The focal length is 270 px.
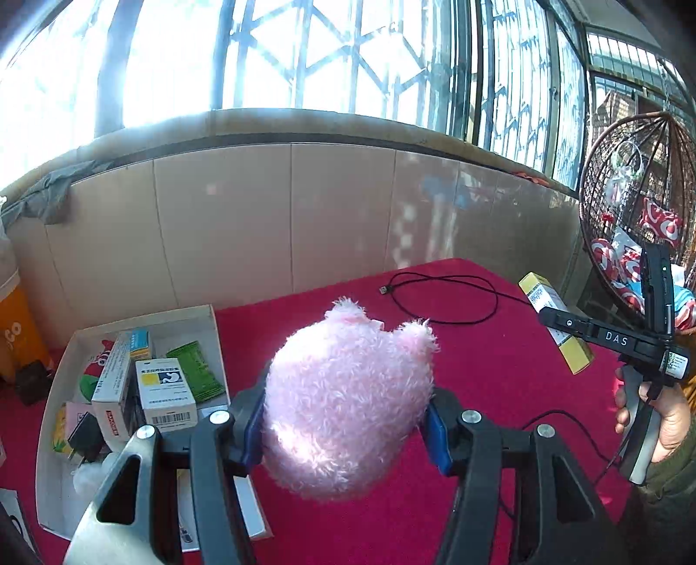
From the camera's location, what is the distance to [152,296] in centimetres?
33.4

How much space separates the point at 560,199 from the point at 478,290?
3.639 ft

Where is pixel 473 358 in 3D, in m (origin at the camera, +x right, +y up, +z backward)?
(0.185, -0.092, -0.345)

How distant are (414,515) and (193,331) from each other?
1.191ft

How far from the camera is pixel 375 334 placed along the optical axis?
9.8 cm

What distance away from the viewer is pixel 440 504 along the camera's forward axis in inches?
6.95

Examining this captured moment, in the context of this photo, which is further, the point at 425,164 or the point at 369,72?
the point at 369,72

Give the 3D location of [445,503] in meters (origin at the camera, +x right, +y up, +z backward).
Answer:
(0.092, -0.192, -0.177)

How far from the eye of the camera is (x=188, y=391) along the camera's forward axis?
0.206 m

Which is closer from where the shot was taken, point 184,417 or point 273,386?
point 273,386

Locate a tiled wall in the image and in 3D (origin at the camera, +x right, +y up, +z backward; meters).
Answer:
(305, 217), at (-0.063, 0.122, -0.414)

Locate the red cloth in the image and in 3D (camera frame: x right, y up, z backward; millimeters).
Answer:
(479,391), at (170, -124, -293)

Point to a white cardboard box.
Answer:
[210, 322]

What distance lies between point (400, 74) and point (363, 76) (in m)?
0.134

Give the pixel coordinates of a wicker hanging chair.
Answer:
[631,209]

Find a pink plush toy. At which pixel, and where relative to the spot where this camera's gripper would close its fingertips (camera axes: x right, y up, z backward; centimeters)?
(348, 404), offset (0.1, 0.1, 5.4)

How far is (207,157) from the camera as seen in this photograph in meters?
0.293

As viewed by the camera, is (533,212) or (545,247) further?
(545,247)

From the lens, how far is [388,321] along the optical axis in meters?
0.412

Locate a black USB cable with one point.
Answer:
(448, 300)

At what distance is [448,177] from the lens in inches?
20.89

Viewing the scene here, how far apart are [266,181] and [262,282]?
0.165 meters

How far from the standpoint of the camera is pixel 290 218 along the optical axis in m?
0.401
